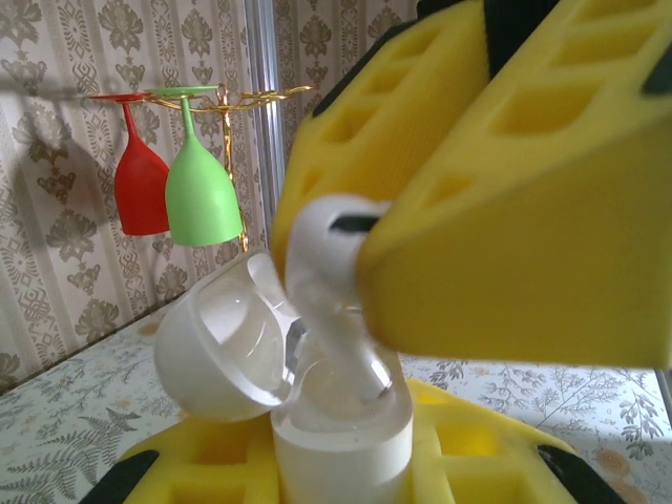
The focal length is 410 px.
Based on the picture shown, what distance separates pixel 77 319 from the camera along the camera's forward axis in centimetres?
58.1

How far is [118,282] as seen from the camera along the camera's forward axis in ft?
2.067

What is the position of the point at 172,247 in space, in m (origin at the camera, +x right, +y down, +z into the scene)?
(-0.293, -0.009, 0.715)

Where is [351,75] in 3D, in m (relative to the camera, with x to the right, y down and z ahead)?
(0.002, -0.037, 0.086)

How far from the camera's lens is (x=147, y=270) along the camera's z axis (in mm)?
676

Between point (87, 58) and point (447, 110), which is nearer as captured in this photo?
point (447, 110)

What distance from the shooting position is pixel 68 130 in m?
0.537

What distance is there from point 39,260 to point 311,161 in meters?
0.600

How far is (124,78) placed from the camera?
23.31 inches

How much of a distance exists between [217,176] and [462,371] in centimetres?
38.0

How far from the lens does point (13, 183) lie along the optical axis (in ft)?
1.609

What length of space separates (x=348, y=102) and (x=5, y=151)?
1.878ft

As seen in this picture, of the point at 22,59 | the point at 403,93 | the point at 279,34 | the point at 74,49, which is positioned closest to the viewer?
the point at 403,93

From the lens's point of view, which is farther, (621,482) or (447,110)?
(621,482)

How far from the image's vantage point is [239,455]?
2.51 inches

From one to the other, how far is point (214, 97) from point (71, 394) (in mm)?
534

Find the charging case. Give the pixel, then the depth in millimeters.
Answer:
(341, 446), 52 millimeters

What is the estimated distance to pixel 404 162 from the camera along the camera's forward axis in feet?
0.229
